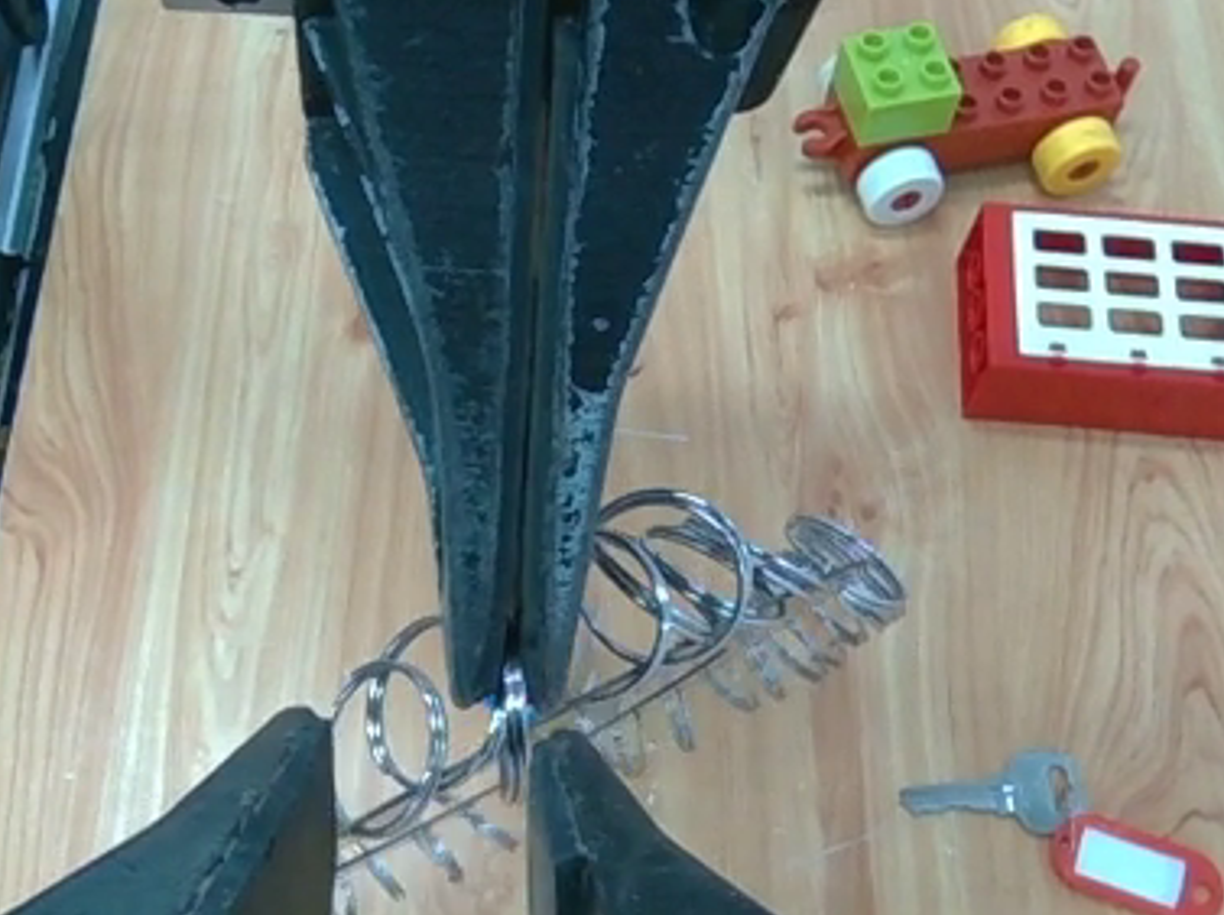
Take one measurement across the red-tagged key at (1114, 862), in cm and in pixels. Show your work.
Real size ≈ 4.9 cm
Endpoints: (1054, 841), (1222, 901)
Size in pixels = √((1222 - 1054)² + (901 - 841)²) = 178 px
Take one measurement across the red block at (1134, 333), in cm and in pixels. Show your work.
Real size ≈ 6.9 cm
Endpoints: (1126, 429), (1145, 216)
Size in pixels = √((1145 - 1126)² + (429 - 216)²) = 214 px
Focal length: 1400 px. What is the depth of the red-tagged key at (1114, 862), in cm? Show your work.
Depth = focal length · real size / size in pixels = 1400 · 4.9 / 178 = 38.5 cm
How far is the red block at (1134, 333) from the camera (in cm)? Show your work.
Depth = focal length · real size / size in pixels = 1400 · 6.9 / 214 = 45.1 cm
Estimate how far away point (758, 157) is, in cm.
50.1
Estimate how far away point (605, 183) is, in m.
0.126
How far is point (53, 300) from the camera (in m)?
0.483
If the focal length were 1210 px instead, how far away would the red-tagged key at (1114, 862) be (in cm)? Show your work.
Depth = focal length · real size / size in pixels = 1210 · 4.9 / 178 = 33.3 cm
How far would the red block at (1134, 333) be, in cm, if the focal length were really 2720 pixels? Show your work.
Depth = focal length · real size / size in pixels = 2720 · 6.9 / 214 = 87.7 cm
